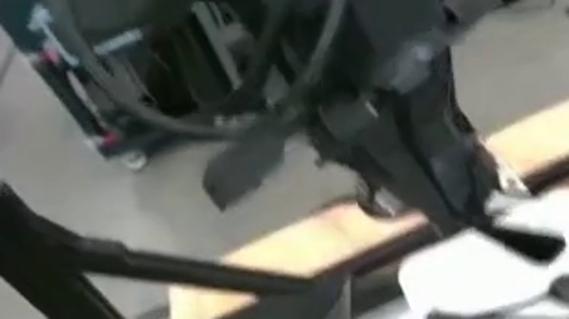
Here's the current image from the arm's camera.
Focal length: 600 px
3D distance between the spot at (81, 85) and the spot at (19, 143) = 99 cm
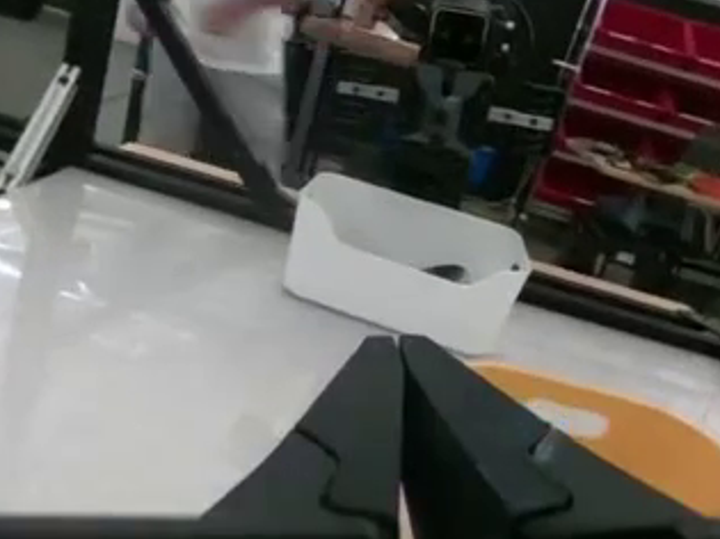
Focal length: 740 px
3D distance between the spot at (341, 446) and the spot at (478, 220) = 63 cm
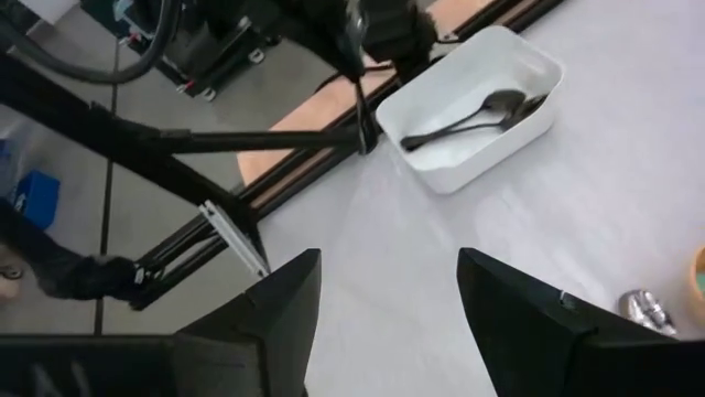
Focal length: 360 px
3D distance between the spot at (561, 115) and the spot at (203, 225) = 58 cm
